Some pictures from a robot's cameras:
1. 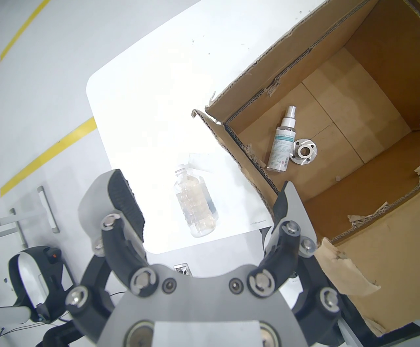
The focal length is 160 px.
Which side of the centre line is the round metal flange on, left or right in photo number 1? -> right
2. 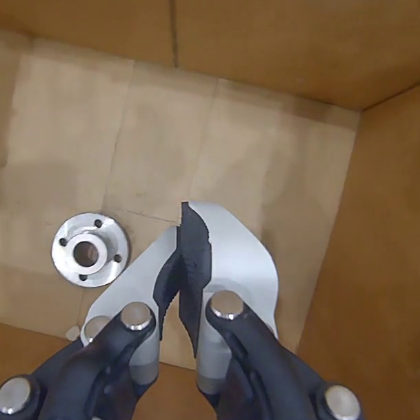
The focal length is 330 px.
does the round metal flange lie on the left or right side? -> left
